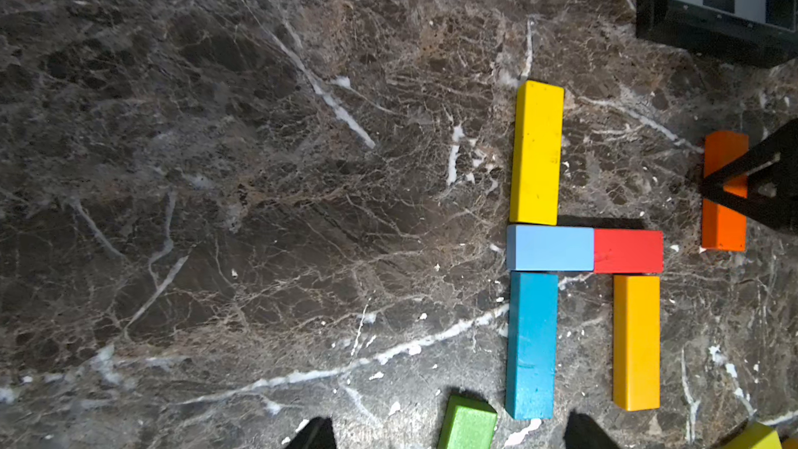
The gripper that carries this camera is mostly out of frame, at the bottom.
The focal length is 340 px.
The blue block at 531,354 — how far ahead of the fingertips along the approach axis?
105 millimeters
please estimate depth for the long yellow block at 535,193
228 millimeters
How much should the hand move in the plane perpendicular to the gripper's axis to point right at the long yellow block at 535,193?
61 millimeters right, 10 millimeters up
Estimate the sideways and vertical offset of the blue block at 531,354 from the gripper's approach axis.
57 millimeters right, 78 millimeters down
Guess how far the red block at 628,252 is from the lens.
244 millimeters
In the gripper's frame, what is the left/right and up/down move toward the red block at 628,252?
133 millimeters right, 31 millimeters down
